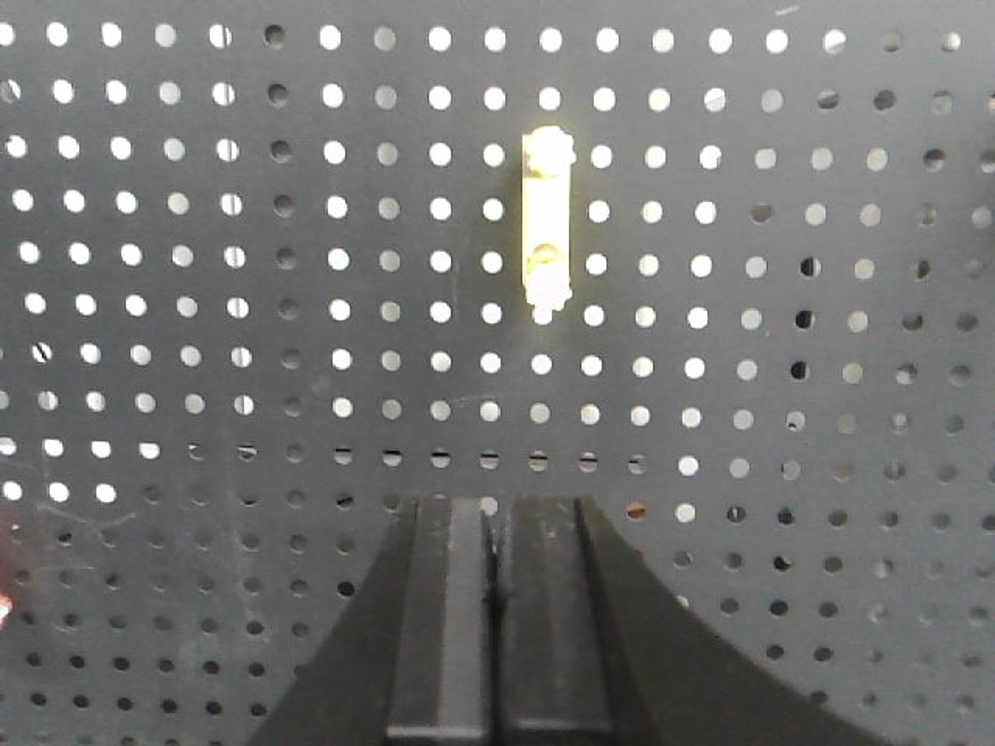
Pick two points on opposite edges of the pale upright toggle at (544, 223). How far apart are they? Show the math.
Actual size ≈ 1.4 cm
Opposite edges: (522, 223), (569, 225)
Apparent size = √((569 − 522)² + (225 − 223)²) = 47 px
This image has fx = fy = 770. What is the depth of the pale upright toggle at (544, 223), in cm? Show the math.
Distance = focal length × actual size ÷ apparent size = 770 × 1.4 ÷ 47 = 22.9 cm
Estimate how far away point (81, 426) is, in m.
0.252
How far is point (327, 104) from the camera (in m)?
0.228
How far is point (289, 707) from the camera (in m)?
0.068
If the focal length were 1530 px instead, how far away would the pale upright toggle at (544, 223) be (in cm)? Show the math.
Distance = focal length × actual size ÷ apparent size = 1530 × 1.4 ÷ 47 = 45.6 cm
